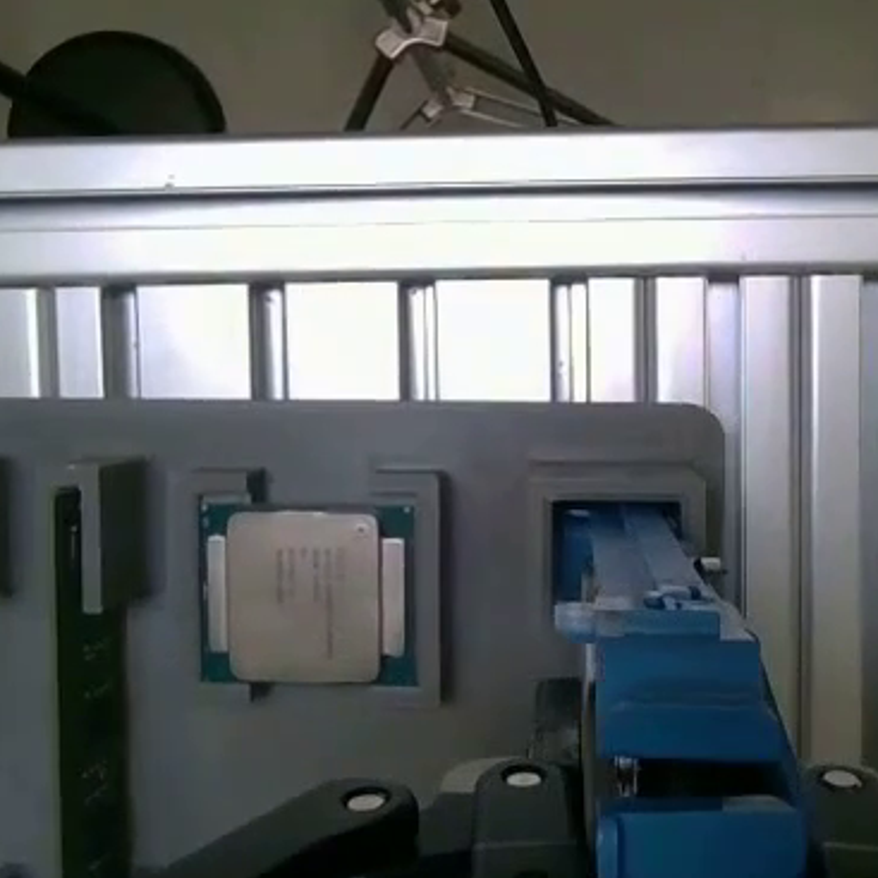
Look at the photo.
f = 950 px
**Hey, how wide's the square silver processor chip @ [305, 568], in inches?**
approx. 1.5 in

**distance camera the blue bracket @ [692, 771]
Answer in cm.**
approx. 11.0 cm

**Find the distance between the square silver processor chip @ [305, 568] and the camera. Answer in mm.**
approx. 228 mm

